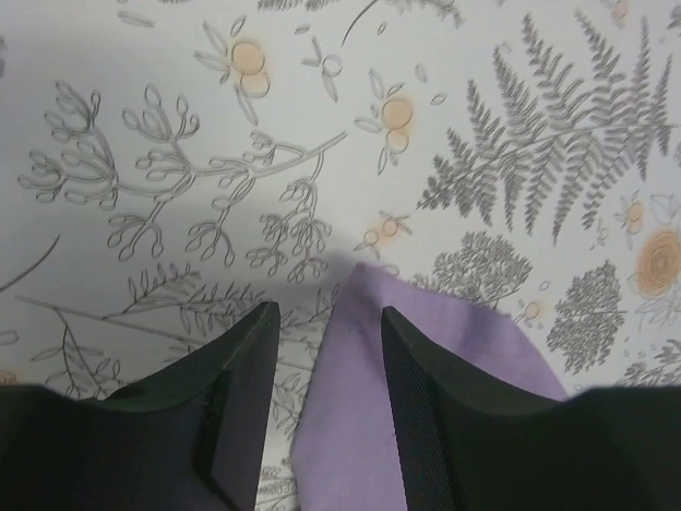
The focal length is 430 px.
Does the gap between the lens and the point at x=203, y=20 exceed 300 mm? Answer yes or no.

No

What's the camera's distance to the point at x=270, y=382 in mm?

126 mm

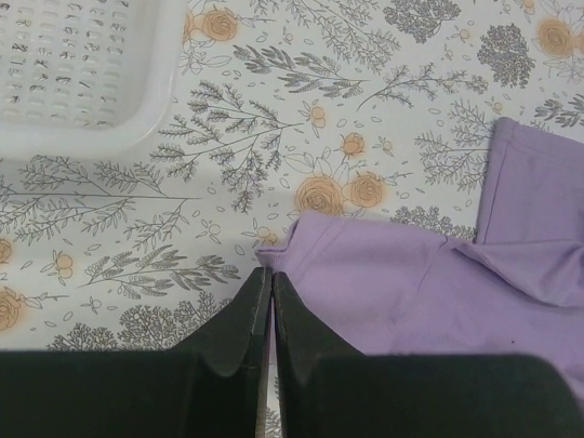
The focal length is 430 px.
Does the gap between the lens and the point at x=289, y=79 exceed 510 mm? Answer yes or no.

No

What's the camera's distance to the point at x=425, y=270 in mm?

335 mm

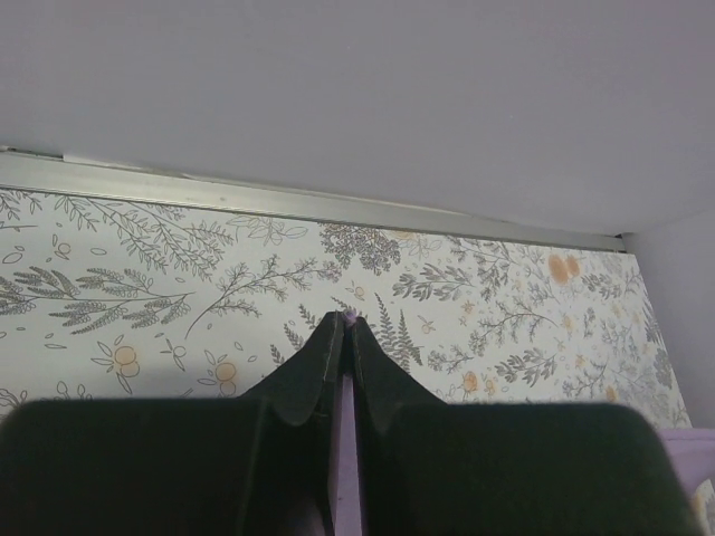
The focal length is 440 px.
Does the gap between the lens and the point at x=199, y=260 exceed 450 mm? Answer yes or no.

No

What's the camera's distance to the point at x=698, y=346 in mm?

658 mm

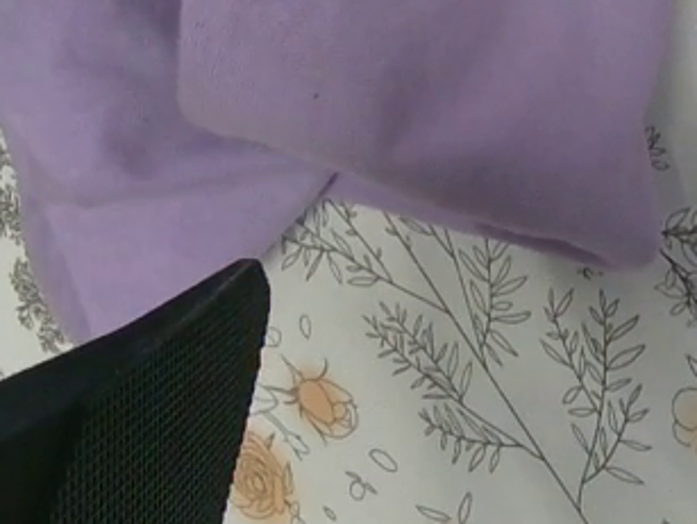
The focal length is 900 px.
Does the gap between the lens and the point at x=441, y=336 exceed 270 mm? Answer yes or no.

No

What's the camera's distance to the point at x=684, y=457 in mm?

185 mm

